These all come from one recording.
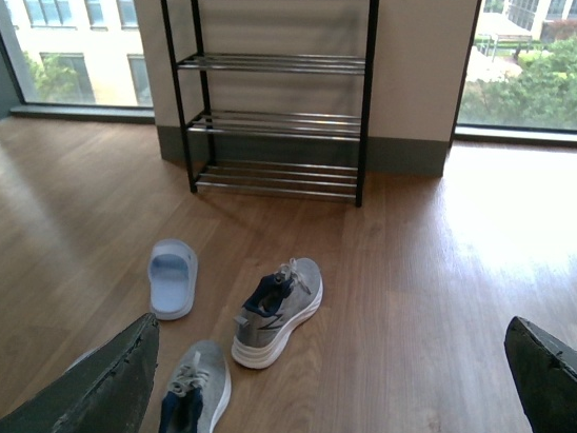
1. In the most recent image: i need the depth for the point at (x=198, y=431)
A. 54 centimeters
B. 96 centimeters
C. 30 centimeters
A
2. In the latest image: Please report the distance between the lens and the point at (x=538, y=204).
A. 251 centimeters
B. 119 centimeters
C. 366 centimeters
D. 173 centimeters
B
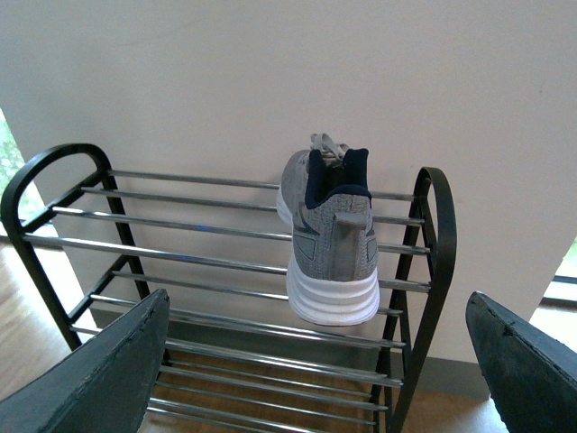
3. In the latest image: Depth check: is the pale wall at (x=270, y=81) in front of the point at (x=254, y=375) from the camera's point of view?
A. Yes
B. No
A
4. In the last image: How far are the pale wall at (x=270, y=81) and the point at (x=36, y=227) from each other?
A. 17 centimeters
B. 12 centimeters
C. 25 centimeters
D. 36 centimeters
D
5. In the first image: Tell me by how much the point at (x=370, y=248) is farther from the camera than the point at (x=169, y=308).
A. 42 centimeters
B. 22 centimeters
B
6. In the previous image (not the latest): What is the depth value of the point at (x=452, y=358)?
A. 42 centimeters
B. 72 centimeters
B
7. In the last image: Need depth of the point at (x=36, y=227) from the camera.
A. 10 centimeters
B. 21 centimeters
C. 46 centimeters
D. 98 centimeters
C
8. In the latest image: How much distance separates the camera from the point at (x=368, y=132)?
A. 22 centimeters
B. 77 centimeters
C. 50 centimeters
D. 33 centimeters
C
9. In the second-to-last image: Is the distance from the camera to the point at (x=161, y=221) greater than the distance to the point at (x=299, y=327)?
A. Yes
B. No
A
